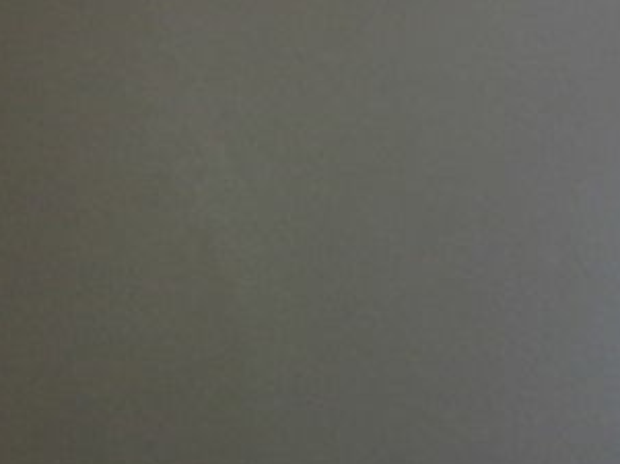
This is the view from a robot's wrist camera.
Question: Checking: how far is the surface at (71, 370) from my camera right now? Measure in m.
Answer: 0.281

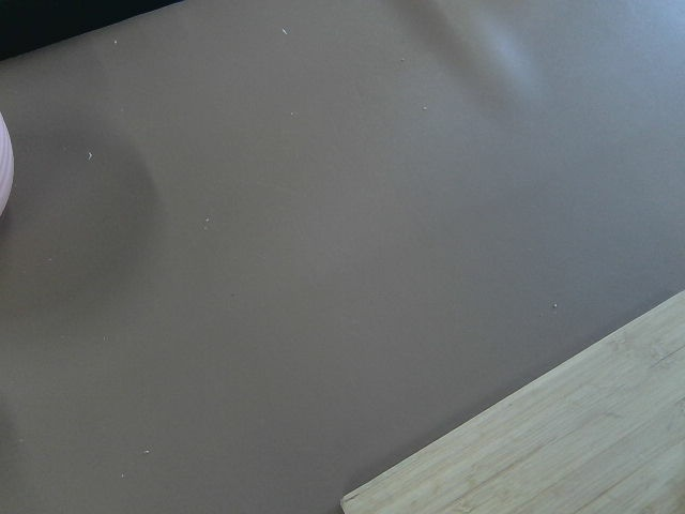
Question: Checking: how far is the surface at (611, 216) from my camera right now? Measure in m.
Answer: 0.438

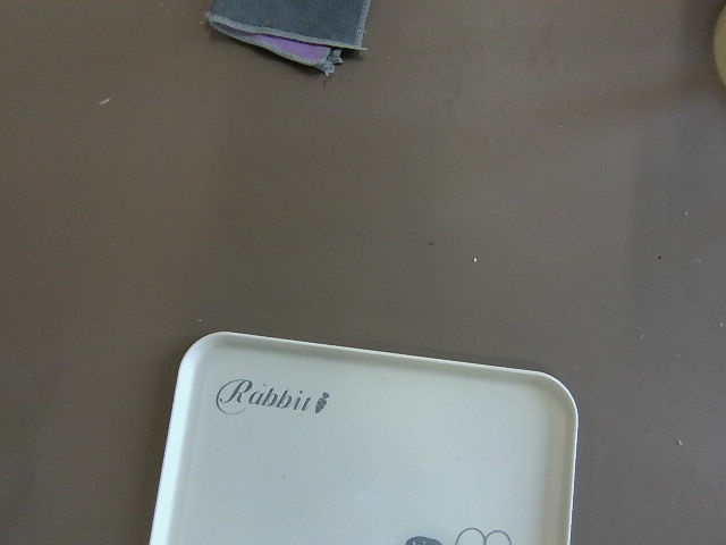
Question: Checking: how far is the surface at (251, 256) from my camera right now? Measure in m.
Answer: 0.428

